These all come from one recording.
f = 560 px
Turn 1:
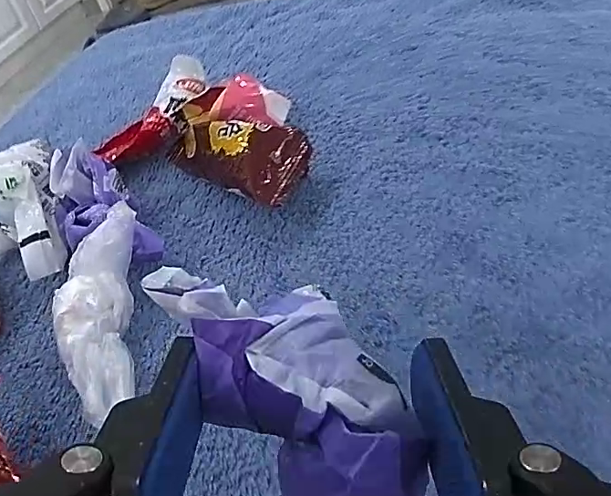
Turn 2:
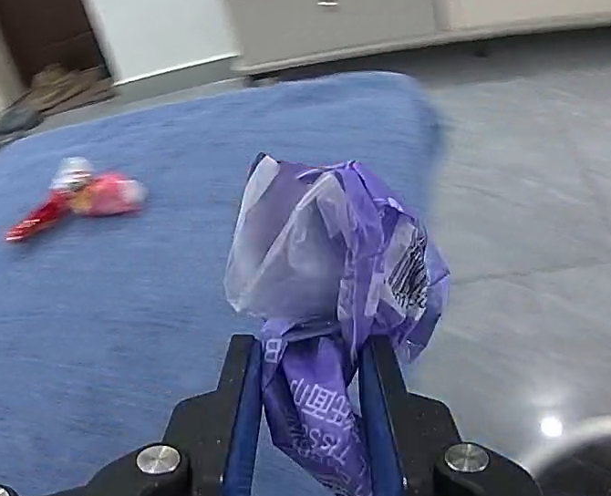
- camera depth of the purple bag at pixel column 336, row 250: 12.4cm
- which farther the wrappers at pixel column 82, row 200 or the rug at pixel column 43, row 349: The wrappers
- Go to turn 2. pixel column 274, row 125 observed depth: 54.1cm
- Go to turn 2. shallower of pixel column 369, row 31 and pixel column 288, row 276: Pixel column 288, row 276
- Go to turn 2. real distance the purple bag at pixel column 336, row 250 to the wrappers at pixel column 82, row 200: 42.4cm
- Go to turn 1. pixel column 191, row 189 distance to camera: 32.0cm
